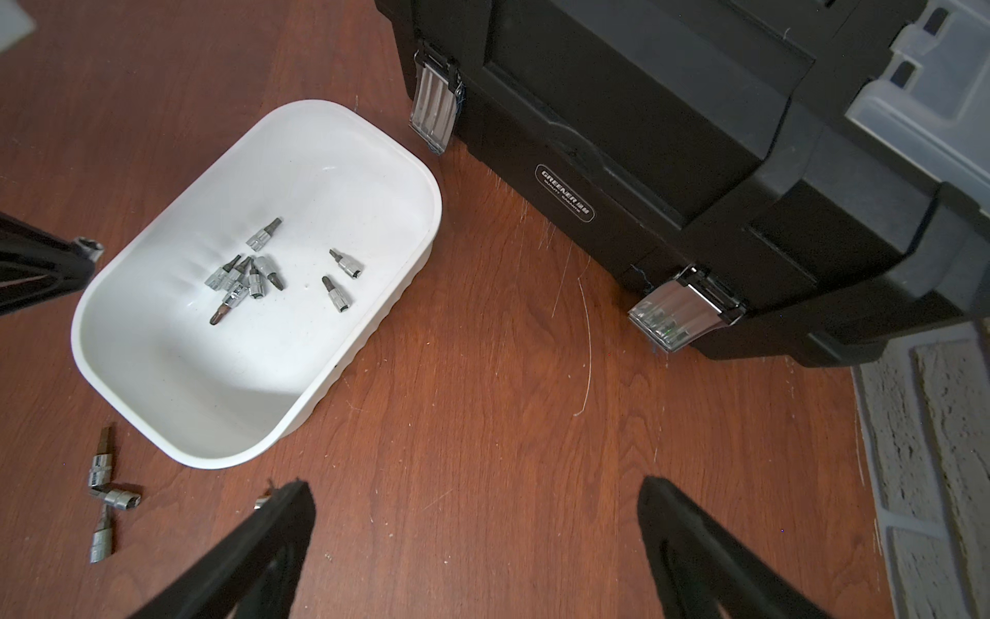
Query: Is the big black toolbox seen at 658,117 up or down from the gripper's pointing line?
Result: up
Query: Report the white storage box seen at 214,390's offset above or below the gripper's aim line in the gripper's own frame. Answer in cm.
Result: 9.1 down
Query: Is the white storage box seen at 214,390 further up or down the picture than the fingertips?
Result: up
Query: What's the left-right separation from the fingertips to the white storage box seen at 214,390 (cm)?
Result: 21.0 left
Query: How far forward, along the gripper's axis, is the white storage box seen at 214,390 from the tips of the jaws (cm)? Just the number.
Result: 15.3
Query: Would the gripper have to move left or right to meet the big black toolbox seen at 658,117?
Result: right
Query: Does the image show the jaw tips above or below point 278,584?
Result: above
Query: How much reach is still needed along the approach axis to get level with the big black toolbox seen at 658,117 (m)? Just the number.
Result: 0.141
